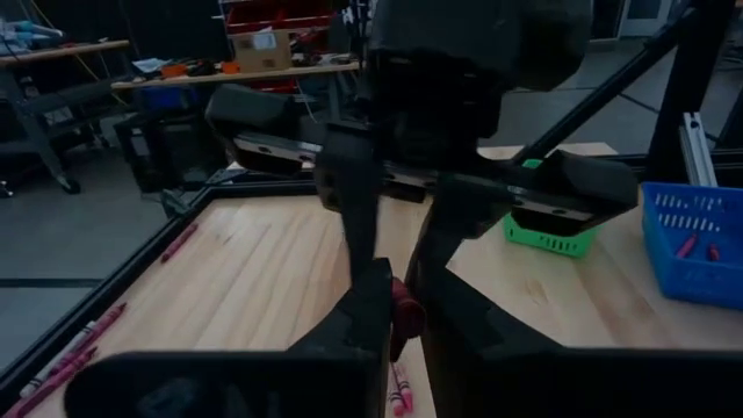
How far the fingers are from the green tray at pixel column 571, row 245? Roughly 38.3 cm.
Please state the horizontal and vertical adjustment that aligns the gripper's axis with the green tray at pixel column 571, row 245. Right by 21.4 cm and down by 12.5 cm.
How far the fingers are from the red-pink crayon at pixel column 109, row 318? Roughly 42.5 cm.
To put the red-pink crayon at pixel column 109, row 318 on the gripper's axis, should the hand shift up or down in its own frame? Down.
